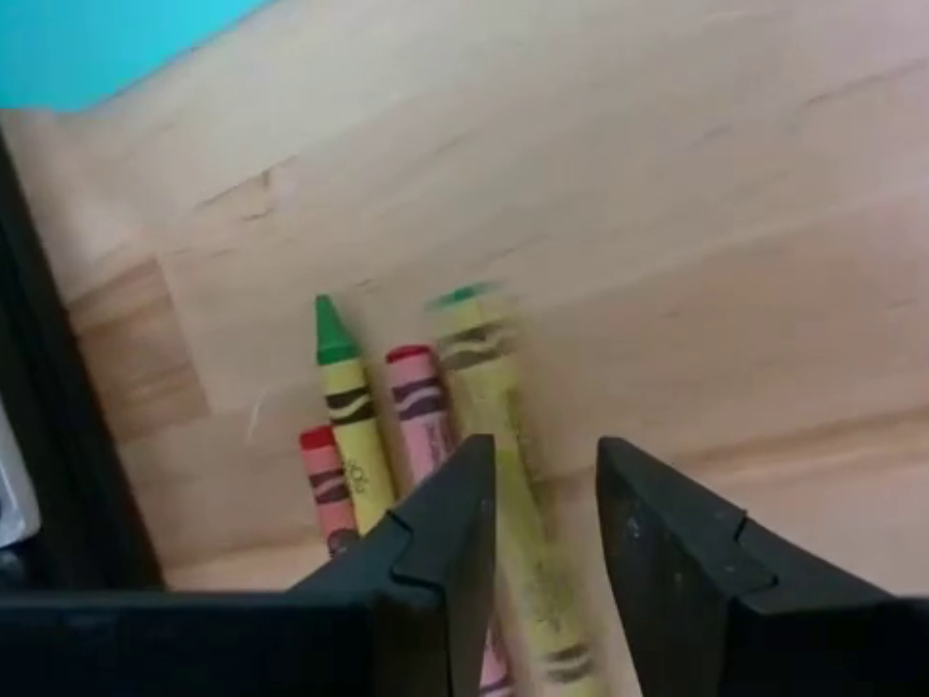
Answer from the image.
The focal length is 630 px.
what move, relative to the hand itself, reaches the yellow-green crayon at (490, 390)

1.0 cm left, 1.0 cm up, 0.9 cm forward

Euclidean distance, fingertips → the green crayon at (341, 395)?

4.3 cm

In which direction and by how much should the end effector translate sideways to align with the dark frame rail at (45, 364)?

11.3 cm left

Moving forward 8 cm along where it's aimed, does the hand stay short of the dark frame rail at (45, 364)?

no

